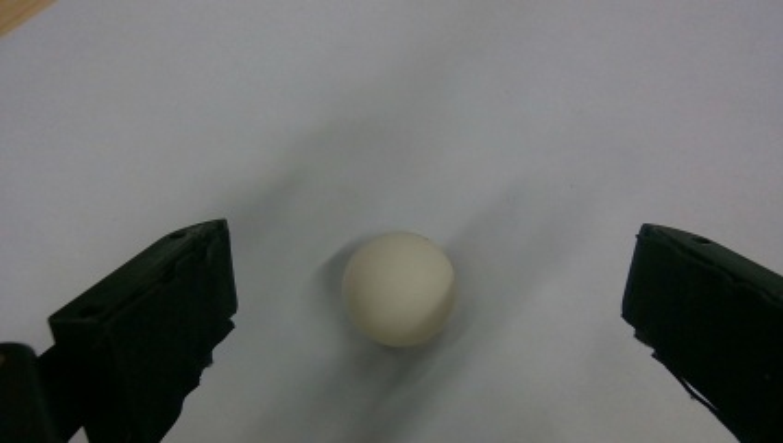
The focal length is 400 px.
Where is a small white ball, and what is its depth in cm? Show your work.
Pixel: (397, 279)
Edges: (399, 233), (399, 346)
Apparent size = 346 - 233 = 113 px
Real size ≈ 3.7 cm
Distance = focal length * real size / apparent size = 400 * 3.7 / 113 = 13.1 cm
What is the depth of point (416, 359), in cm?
15.5
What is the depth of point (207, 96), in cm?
18.5
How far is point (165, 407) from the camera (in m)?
0.066
